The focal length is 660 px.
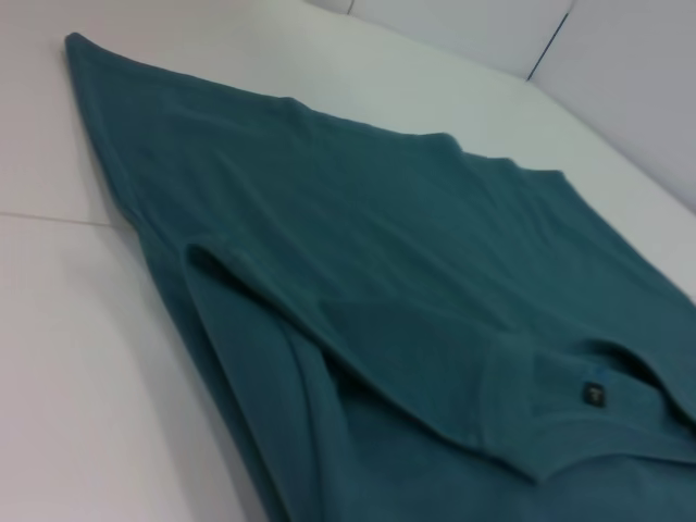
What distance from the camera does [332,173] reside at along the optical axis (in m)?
0.49

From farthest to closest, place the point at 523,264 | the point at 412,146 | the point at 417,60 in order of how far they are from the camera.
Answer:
the point at 417,60
the point at 412,146
the point at 523,264

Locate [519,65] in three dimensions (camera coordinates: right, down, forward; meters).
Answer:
(0.298, -0.334, 1.114)

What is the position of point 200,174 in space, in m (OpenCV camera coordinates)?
(-0.085, -0.056, 0.405)

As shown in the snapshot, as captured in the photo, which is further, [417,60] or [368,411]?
[417,60]

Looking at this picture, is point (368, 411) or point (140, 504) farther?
point (368, 411)

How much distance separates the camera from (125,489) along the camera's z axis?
0.738 ft

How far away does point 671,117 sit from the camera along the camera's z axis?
0.94 m

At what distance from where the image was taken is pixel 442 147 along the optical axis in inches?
24.12

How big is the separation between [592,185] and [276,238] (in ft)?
1.75

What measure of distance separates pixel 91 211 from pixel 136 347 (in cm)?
9.5

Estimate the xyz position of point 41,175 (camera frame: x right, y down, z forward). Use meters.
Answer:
(-0.153, -0.046, 0.343)

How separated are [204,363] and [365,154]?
305mm

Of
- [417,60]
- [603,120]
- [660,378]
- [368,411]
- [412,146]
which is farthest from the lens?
[603,120]

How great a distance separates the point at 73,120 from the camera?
0.40 metres

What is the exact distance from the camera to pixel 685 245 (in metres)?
0.77

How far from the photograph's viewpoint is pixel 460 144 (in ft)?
2.28

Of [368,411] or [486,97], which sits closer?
[368,411]

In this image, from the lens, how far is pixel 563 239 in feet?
1.93

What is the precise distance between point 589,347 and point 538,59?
31.82 inches

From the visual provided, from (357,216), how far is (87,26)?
265mm

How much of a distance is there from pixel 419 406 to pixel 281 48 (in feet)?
1.57

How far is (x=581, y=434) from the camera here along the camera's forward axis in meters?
0.36
